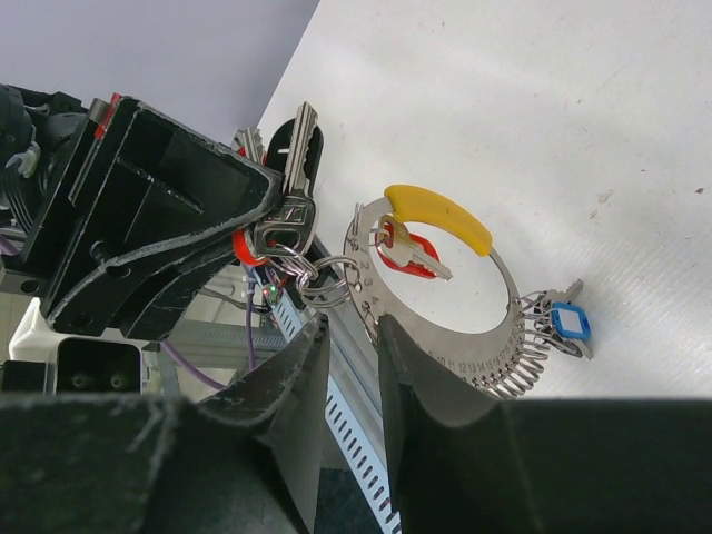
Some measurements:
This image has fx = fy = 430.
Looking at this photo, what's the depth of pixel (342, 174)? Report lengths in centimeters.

52.6

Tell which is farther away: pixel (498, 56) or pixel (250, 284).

pixel (250, 284)

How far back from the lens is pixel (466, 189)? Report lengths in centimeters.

38.7

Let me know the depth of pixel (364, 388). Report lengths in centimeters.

43.8

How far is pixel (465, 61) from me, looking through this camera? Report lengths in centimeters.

41.6

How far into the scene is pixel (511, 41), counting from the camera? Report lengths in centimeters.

38.2

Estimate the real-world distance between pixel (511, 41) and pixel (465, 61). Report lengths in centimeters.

4.7

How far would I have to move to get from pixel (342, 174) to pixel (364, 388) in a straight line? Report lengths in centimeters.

25.4

